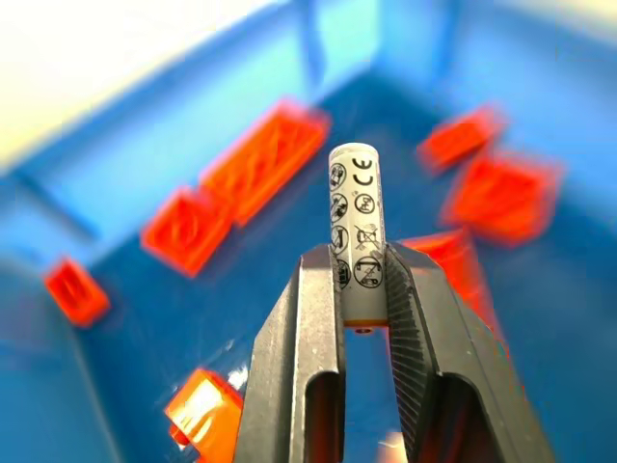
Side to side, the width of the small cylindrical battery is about 14 mm.
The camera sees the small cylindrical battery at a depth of 103 mm.
